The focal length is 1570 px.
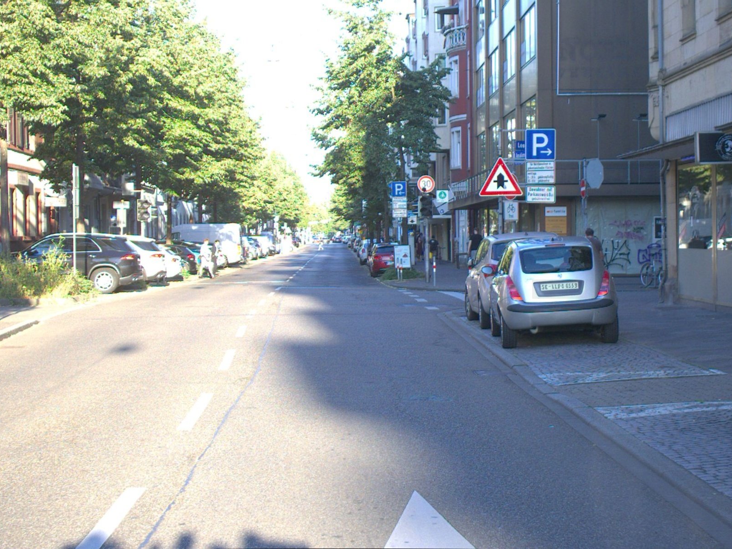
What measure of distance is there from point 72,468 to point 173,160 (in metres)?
57.5

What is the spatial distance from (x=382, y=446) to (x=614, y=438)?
6.70 feet

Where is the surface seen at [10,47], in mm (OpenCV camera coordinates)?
(-8636, -5473, 37961)

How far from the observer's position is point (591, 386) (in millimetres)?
17017

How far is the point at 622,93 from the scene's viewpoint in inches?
2038

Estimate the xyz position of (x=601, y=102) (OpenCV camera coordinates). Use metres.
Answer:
(7.77, -5.63, 51.80)

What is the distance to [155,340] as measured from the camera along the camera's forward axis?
23782mm

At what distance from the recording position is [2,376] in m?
18.0

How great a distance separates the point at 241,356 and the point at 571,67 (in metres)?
33.3

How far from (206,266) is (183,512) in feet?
201

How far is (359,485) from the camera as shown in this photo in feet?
32.9

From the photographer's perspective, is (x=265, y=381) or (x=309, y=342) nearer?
(x=265, y=381)

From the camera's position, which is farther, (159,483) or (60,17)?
(60,17)

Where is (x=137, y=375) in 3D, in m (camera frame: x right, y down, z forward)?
(-2.60, 1.14, 17.74)

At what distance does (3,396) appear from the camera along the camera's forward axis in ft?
51.2

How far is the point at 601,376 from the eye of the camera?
17970mm

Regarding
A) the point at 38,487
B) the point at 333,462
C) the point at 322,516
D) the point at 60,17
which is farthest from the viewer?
the point at 60,17

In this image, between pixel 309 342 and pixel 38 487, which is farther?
pixel 309 342

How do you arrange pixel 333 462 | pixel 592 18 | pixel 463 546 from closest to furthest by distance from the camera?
pixel 463 546 → pixel 333 462 → pixel 592 18

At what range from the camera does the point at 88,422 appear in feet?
43.8

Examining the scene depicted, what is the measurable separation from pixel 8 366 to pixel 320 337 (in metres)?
6.66

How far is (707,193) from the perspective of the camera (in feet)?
98.1

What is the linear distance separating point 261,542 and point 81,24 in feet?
113
